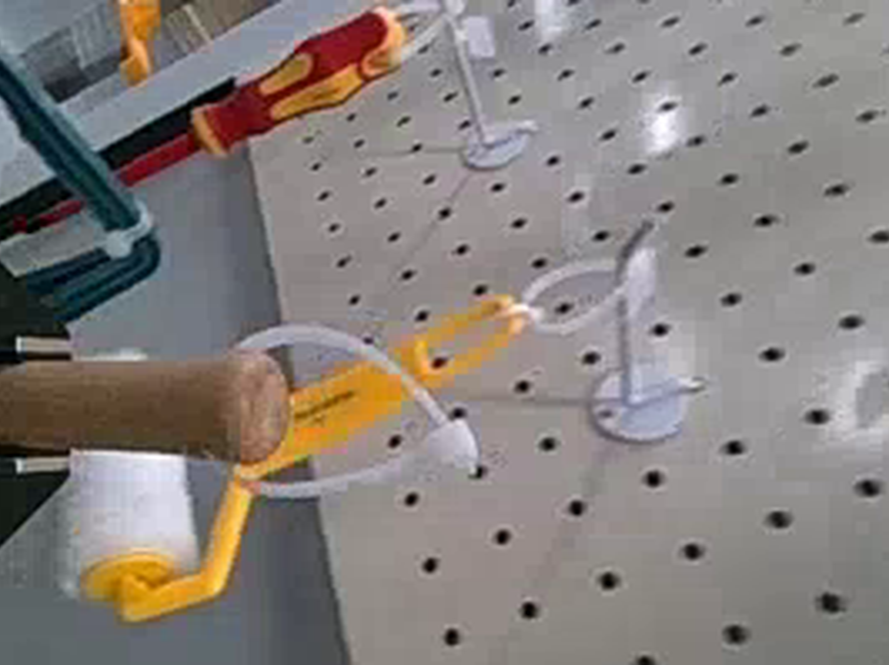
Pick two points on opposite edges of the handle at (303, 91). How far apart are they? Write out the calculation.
Real span: about 2.5 cm
Edges: (288, 61), (312, 109)
Span in the image = sqrt((312 - 288)^2 + (109 - 61)^2) = 54 px
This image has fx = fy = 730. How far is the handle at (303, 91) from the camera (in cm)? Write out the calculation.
Distance from the camera = focal length * real span / span in the image = 730 * 2.5 / 54 = 33.8 cm
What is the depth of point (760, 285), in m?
0.28
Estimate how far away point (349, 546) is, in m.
0.29
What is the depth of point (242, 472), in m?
0.22
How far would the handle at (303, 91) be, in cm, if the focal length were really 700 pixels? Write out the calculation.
Distance from the camera = focal length * real span / span in the image = 700 * 2.5 / 54 = 32.4 cm
